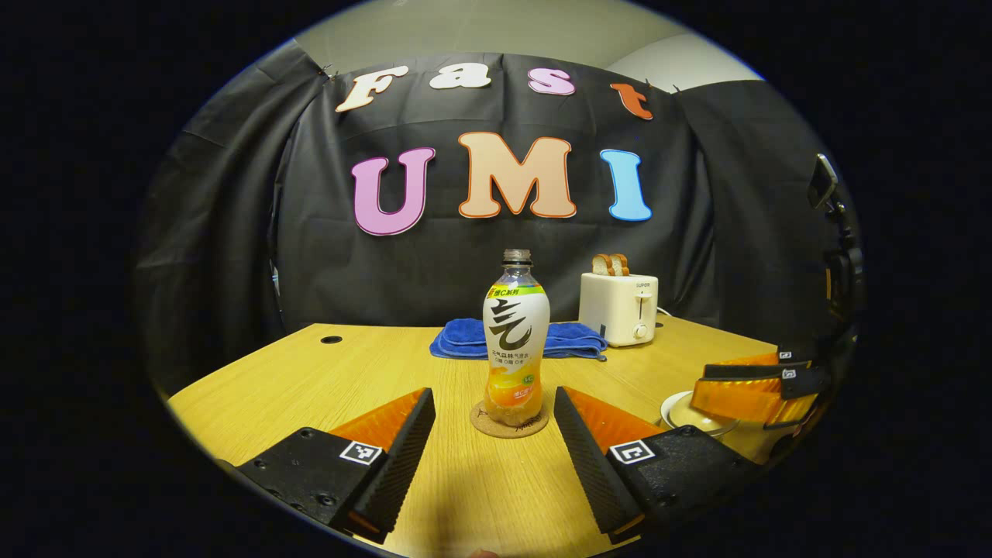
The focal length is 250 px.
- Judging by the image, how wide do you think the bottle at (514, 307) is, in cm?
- 5.4 centimeters
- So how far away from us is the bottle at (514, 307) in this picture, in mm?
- 200 millimeters
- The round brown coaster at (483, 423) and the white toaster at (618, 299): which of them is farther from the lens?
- the white toaster
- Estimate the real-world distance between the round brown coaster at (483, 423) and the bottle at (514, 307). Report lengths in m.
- 0.155 meters
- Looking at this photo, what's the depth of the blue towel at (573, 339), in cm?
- 45.4 centimeters
